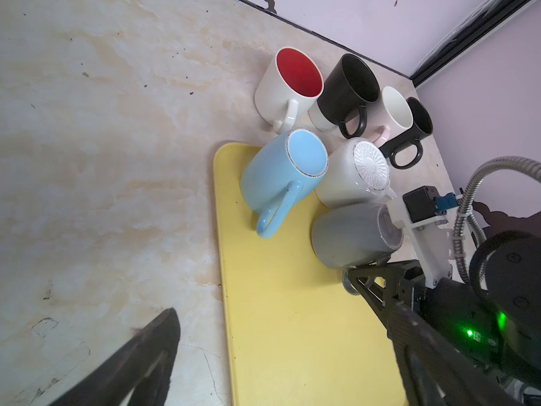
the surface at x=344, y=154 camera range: 308mm
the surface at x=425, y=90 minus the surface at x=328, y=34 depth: 171mm
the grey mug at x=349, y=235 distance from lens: 286mm
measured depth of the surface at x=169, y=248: 256mm
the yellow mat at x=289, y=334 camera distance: 285mm
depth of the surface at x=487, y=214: 600mm
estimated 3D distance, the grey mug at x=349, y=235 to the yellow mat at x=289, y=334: 136mm
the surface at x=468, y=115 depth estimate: 626mm
